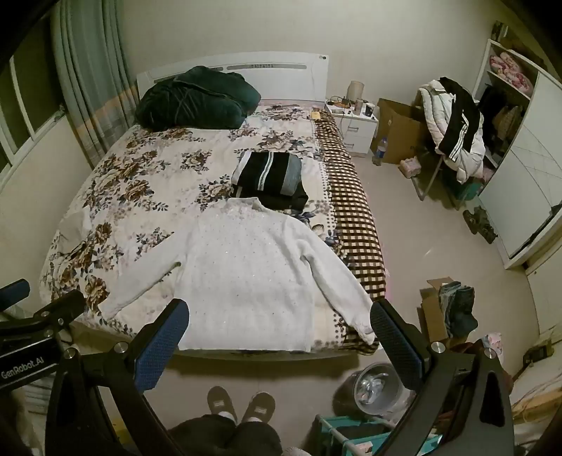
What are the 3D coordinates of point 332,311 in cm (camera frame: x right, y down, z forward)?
(16.5, 23.9, 66.2)

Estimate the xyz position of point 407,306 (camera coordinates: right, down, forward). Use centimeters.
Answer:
(78.8, 42.6, 113.6)

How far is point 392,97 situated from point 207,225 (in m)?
2.152

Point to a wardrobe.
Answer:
(523, 182)

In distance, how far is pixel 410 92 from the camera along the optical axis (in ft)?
5.093

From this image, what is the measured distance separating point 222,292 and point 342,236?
1.557ft

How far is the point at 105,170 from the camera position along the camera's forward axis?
1.002 meters

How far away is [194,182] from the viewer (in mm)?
967

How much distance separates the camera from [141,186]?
0.933 m

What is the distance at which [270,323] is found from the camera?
2.060 feet

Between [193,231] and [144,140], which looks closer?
[193,231]

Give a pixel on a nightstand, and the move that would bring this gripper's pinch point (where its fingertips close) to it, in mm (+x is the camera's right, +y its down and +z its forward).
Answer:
(355,128), offset (654, -1010, 1531)

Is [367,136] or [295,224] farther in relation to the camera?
[367,136]

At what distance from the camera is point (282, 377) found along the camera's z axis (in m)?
0.888

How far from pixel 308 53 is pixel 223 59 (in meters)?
0.722

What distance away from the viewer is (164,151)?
1108mm

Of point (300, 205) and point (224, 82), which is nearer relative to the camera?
point (300, 205)

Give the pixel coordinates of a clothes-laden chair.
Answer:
(453, 126)

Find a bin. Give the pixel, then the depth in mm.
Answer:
[378, 386], 766 mm

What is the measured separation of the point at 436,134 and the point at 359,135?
0.714 m

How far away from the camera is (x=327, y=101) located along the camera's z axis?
168.6cm
